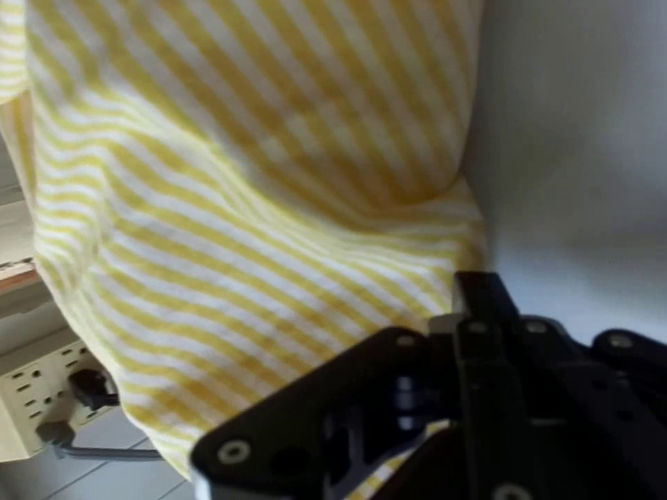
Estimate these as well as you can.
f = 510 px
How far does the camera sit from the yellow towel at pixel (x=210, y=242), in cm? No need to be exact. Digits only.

15

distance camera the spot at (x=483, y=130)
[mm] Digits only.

165

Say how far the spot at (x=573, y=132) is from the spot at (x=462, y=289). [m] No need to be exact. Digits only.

0.06

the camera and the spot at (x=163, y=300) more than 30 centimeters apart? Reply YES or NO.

NO.

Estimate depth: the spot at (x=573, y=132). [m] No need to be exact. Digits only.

0.14

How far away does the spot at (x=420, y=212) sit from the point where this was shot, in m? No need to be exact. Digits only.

0.15

